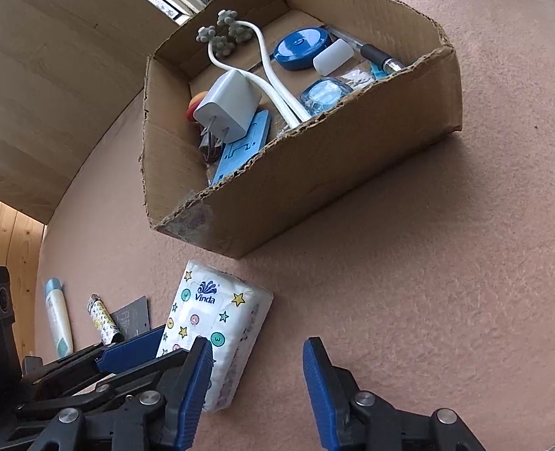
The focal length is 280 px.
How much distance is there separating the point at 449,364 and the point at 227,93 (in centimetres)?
19.7

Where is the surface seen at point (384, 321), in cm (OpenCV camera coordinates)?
(5.1, 4.3, 11.8)

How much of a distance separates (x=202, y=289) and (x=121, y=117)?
0.43m

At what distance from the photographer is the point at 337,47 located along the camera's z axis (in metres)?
0.17

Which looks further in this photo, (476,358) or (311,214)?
(311,214)

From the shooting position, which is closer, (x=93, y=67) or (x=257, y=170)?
(x=257, y=170)

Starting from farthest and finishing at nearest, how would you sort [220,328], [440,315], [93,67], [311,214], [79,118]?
[79,118] > [93,67] > [311,214] > [220,328] > [440,315]

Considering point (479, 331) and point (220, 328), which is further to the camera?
point (220, 328)

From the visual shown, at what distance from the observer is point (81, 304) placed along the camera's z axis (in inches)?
11.11

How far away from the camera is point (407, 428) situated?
0.06m

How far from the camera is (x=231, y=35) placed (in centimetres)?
24.6

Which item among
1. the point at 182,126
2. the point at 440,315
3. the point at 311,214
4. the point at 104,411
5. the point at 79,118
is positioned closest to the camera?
the point at 104,411

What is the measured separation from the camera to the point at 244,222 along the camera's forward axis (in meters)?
0.14

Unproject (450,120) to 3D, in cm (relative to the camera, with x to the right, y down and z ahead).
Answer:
(8.4, -5.5, 11.2)

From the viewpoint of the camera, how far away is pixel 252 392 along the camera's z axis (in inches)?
5.39

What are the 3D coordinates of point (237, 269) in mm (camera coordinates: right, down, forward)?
(-25, 27, 171)

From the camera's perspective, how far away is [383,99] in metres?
0.09

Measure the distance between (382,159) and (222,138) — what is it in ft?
0.36

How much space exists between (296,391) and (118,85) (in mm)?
514

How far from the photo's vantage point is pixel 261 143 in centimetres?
17.1

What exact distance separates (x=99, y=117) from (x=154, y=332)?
454 mm

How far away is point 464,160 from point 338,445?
141 millimetres

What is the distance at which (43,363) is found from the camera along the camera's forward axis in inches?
13.14
